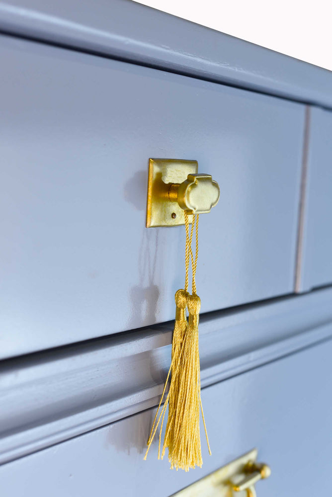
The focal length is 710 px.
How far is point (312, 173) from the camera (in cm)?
56.8
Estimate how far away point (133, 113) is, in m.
0.423
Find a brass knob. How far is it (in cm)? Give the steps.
Position in the image: (196, 194)
Edge pixels: (168, 195), (219, 192)
Size in the image = √((219 − 168)² + (195 − 192)²) = 51 px
Actual size ≈ 3.1 cm
Depth = focal length × actual size ÷ size in the image = 710 × 3.1 ÷ 51 = 43.2 cm
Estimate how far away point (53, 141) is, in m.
0.392
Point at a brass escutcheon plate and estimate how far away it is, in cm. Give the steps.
Position in the image: (161, 189)
Edge pixels: (159, 225), (172, 158)
Size in the image = √((172 − 159)² + (225 − 158)²) = 68 px
Actual size ≈ 4.3 cm
Depth = focal length × actual size ÷ size in the image = 710 × 4.3 ÷ 68 = 44.9 cm
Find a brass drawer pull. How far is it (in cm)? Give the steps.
Position in the image: (178, 192)
Edge pixels: (147, 200), (216, 181)
Size in the image = √((216 − 147)² + (200 − 181)²) = 72 px
Actual size ≈ 4.4 cm
Depth = focal length × actual size ÷ size in the image = 710 × 4.4 ÷ 72 = 43.4 cm
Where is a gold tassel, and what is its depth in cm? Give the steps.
Position in the image: (184, 376)
Edge pixels: (178, 467), (194, 217)
Size in the image = √((194 − 178)² + (467 − 217)²) = 251 px
Actual size ≈ 16.0 cm
Depth = focal length × actual size ÷ size in the image = 710 × 16.0 ÷ 251 = 45.3 cm
